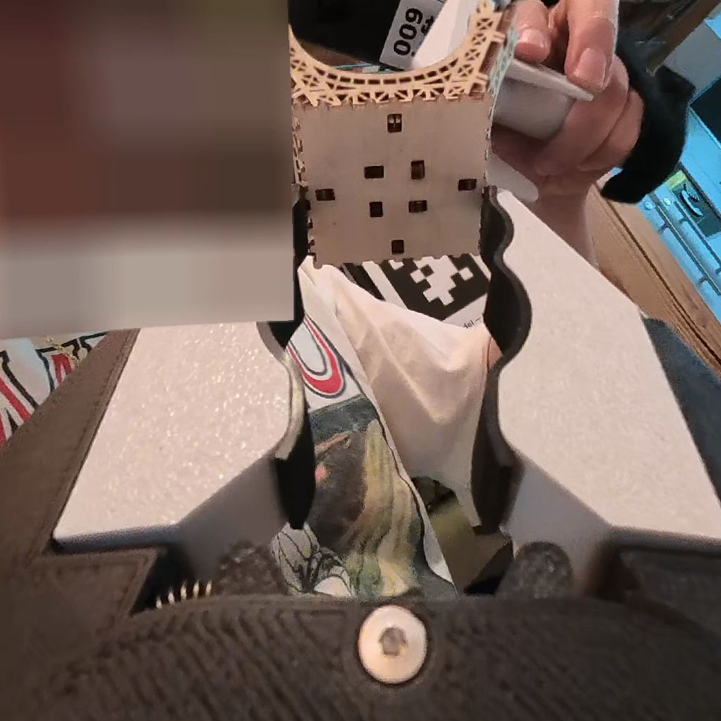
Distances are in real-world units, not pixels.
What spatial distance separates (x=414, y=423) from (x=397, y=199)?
30.9 centimetres

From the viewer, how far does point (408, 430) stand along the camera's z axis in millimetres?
440

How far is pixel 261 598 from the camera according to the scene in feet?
0.194

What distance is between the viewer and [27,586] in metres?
0.065

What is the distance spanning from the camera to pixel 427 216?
0.146 meters

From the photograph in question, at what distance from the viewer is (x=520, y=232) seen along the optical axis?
0.353 ft

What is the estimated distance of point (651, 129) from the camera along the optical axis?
24.3 cm

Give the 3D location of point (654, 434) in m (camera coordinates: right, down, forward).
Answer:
(0.037, 0.008, 0.074)

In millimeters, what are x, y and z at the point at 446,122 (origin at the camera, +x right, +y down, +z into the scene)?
(21, -57, 127)

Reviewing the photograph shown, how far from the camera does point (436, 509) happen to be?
48.0 cm

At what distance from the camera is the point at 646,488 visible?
0.069 metres

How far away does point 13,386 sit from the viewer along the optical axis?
0.958 ft

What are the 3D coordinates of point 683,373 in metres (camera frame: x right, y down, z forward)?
(0.046, 0.001, 0.081)
